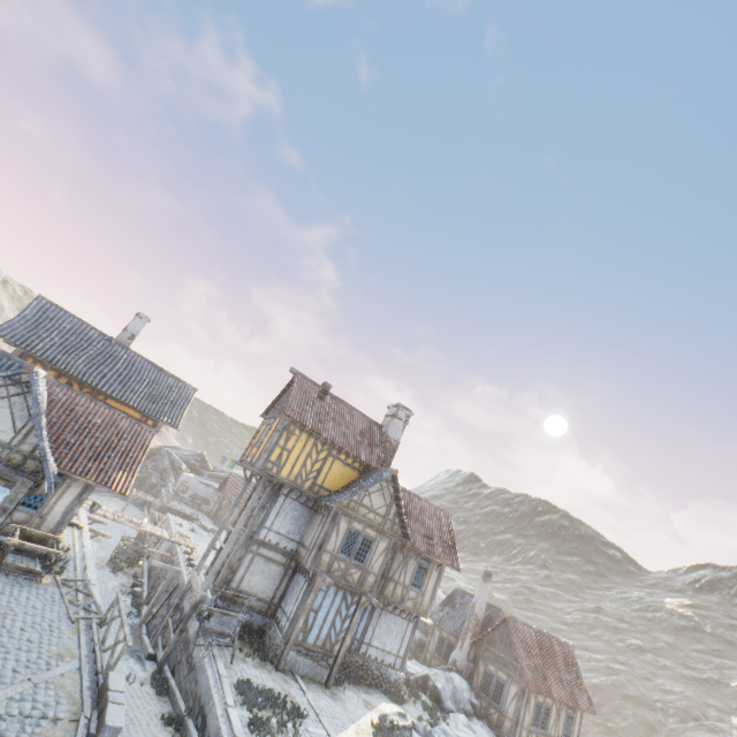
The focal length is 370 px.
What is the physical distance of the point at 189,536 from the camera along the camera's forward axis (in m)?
32.1

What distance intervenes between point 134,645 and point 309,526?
33.7ft

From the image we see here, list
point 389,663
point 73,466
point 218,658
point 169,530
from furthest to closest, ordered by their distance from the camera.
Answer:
point 169,530, point 389,663, point 73,466, point 218,658

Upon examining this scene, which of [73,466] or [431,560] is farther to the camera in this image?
[431,560]

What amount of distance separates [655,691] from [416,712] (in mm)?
56460

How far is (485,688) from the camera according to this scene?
2377 cm

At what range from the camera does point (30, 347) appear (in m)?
19.1

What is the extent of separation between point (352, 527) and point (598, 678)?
5799 centimetres

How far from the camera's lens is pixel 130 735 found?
434 inches

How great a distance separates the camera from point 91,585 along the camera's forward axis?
1484 cm

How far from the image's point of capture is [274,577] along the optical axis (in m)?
18.9

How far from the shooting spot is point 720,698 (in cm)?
5312

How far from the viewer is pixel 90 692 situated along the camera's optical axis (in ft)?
31.6

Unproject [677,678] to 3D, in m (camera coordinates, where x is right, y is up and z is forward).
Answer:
(46.80, -46.98, 55.78)

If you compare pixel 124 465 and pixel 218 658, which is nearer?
pixel 218 658

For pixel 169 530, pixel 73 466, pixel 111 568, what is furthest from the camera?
pixel 169 530

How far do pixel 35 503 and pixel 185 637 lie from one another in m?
8.78

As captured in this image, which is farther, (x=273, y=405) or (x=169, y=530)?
(x=169, y=530)

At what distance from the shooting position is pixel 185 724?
483 inches

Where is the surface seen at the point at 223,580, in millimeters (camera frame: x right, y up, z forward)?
(-7010, -10306, 17875)

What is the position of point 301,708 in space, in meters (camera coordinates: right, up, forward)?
(-2.54, -12.84, 13.91)

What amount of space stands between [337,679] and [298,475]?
32.0ft

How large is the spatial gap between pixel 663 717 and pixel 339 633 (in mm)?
56994
